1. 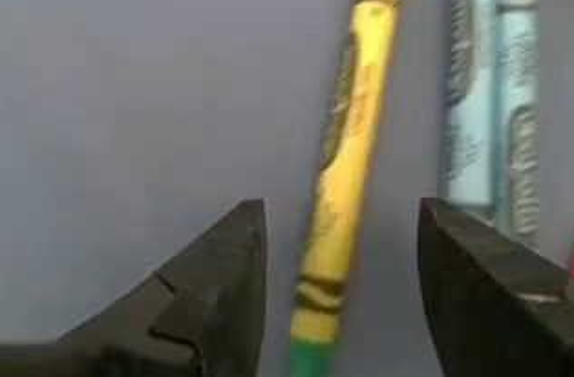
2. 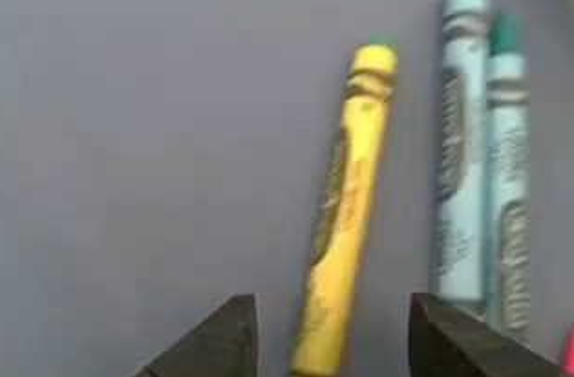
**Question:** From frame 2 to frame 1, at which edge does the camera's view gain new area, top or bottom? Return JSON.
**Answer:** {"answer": "bottom"}

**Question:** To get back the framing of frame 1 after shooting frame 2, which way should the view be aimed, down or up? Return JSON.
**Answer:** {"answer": "down"}

